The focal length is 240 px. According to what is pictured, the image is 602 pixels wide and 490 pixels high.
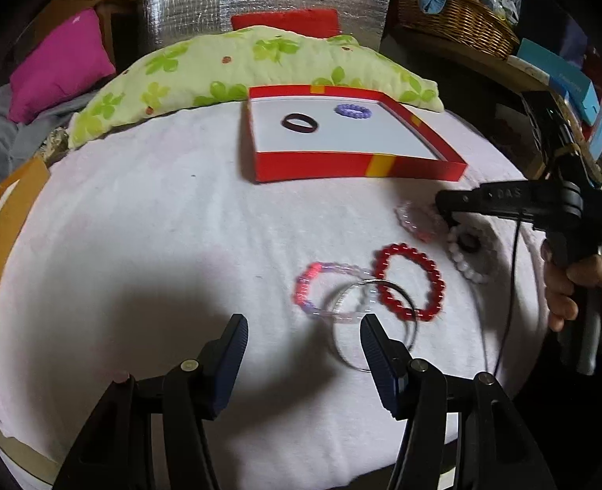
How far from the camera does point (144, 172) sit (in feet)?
0.77

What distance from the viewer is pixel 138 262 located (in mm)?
163

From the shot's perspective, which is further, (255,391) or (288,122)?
(288,122)

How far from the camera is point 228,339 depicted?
0.09 meters

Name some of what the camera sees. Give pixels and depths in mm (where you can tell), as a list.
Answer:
- green floral pillow (240, 66): 354 mm
- red bead bracelet (410, 280)
- pink-and-clear bead bracelet (330, 288)
- thin metal bangle (417, 321)

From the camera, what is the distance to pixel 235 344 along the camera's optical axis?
93mm

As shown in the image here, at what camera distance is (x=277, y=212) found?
0.673 feet

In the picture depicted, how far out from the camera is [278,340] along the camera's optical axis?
0.461 ft

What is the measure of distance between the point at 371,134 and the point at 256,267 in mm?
259

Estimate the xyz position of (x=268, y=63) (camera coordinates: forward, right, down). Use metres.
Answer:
(0.368, -0.064, -0.355)

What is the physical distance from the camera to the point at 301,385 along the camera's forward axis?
0.411 ft

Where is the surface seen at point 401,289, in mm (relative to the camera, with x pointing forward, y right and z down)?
(164, 74, 32)

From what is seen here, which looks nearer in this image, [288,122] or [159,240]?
[159,240]

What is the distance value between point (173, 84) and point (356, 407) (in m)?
0.53

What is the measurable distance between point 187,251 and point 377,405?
0.17m

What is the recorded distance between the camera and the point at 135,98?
31.6 centimetres

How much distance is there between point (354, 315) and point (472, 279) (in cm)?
12.2

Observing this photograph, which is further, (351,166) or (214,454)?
(351,166)
